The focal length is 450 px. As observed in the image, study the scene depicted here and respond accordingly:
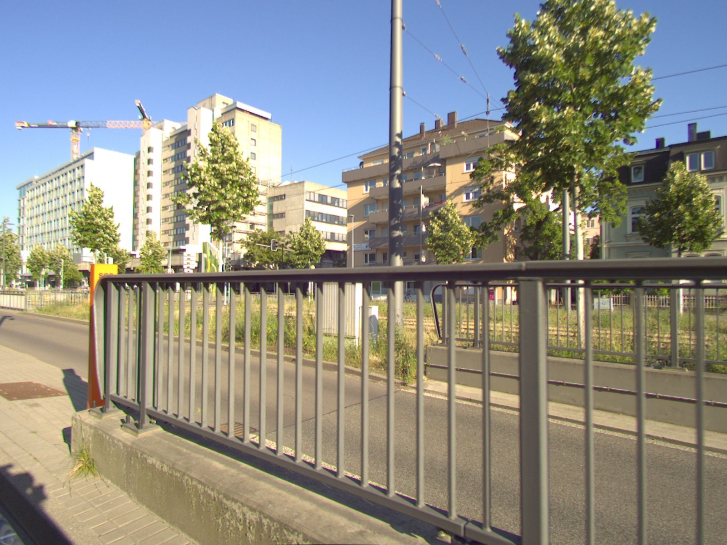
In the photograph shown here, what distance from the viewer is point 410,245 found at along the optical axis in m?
47.5

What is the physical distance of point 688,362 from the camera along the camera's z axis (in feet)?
20.5

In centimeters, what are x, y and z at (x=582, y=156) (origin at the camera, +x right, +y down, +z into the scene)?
(333, -172, 719)

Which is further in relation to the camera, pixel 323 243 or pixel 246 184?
pixel 323 243

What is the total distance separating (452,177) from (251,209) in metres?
33.2

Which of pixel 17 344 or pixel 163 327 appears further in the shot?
pixel 163 327

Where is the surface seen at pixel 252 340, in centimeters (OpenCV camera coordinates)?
(-260, 155, 1045)

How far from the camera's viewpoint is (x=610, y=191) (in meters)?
34.5

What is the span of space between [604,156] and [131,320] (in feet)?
45.3

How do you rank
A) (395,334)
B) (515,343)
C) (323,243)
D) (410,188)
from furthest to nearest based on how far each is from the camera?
1. (410,188)
2. (323,243)
3. (395,334)
4. (515,343)

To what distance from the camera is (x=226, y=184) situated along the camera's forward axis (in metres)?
14.6

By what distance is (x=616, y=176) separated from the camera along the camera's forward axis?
3781 cm

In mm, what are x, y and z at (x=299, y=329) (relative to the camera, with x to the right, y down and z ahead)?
(-1652, 1401, 11478)

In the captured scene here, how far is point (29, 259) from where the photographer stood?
74.9 metres

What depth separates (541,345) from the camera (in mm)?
6588

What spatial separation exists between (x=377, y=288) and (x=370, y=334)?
143 ft

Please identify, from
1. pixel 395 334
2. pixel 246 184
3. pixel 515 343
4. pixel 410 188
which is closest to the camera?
pixel 515 343

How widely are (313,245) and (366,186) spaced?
23.5 meters

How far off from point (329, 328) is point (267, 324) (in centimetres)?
150

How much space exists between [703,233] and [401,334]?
15239mm

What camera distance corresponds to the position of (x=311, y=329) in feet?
32.8

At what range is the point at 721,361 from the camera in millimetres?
5360
